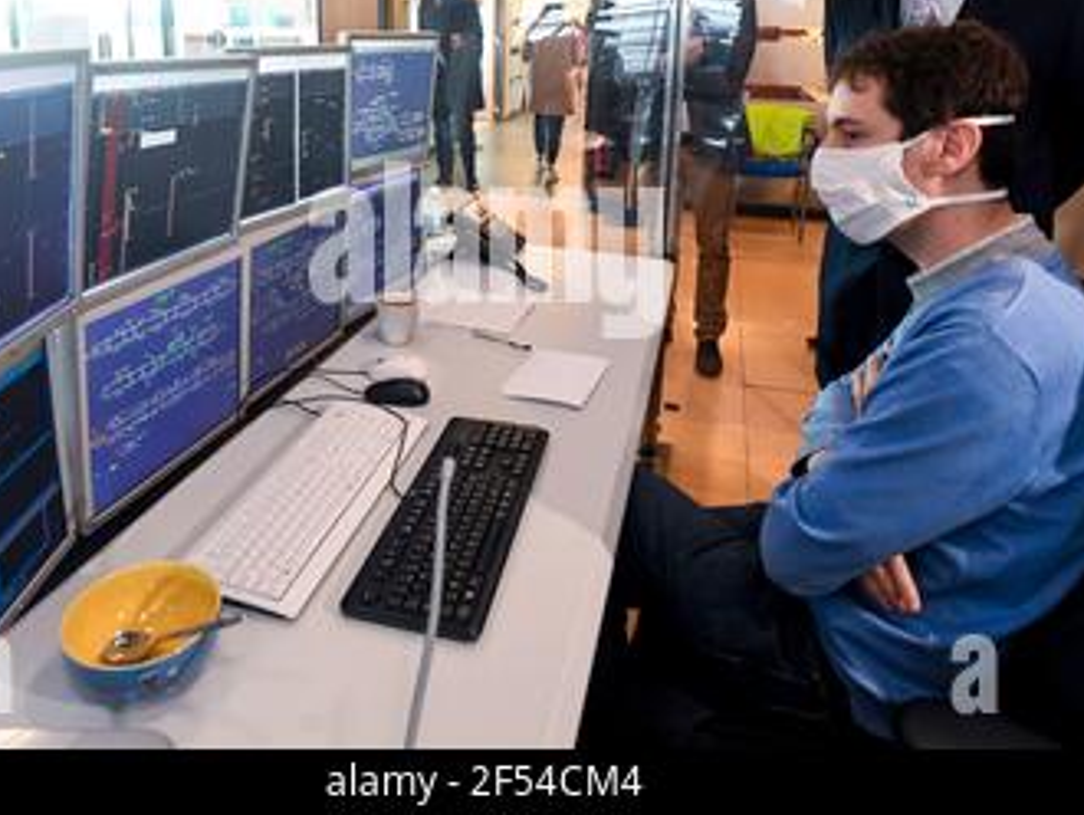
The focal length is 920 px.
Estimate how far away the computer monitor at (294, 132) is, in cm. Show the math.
Edges: (291, 48), (291, 205)
Physical span ≈ 27.2 cm
Span in pixels = 205 - 48 = 157 px
Distance = focal length × physical span / span in pixels = 920 × 27.2 / 157 = 159.4 cm
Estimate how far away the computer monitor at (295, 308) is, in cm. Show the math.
Edges: (341, 197), (251, 395)
Physical span ≈ 38.2 cm
Span in pixels = √((341 - 251)² + (395 - 197)²) = 217 px
Distance = focal length × physical span / span in pixels = 920 × 38.2 / 217 = 162.0 cm
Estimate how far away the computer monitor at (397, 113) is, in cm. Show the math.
Edges: (379, 35), (379, 169)
Physical span ≈ 30.8 cm
Span in pixels = 169 - 35 = 134 px
Distance = focal length × physical span / span in pixels = 920 × 30.8 / 134 = 211.5 cm
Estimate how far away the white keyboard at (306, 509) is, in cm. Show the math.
Edges: (402, 413), (227, 600)
Physical span ≈ 32.4 cm
Span in pixels = √((402 - 227)² + (600 - 413)²) = 256 px
Distance = focal length × physical span / span in pixels = 920 × 32.4 / 256 = 116.4 cm
